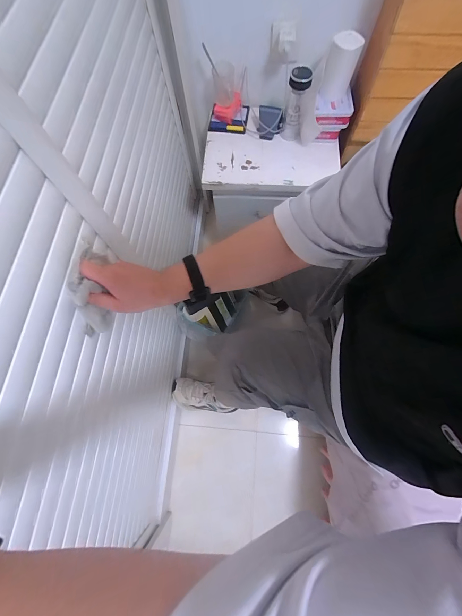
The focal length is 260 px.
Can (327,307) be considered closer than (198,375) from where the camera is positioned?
Yes

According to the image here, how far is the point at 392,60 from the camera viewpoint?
66.2cm

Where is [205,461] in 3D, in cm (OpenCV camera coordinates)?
(-9.9, 60.6, 101.5)

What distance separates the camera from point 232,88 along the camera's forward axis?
87.6 cm

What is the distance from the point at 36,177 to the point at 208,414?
0.997m

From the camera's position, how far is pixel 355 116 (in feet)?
2.630

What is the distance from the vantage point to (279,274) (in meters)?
0.443

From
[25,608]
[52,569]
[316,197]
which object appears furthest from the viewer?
[316,197]

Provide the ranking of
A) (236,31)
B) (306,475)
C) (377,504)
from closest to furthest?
(377,504) → (236,31) → (306,475)

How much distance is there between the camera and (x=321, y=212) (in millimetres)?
355

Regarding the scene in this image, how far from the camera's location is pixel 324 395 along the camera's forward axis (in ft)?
1.701

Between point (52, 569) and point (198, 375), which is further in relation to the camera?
point (198, 375)

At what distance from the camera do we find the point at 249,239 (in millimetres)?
427

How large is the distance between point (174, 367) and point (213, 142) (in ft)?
2.713

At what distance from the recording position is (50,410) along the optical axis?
37.4 cm

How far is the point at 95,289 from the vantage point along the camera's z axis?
1.316 ft

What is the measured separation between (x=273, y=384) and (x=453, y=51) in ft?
3.145

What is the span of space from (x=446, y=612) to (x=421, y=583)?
12 millimetres

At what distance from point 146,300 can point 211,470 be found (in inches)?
34.10

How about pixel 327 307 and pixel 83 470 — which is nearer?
pixel 83 470

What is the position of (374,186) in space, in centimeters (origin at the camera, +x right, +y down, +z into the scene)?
(16.2, -13.7, 29.1)

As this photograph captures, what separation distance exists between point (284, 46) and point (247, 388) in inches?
38.12

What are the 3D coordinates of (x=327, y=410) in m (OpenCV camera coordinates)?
(0.193, 0.205, 0.517)
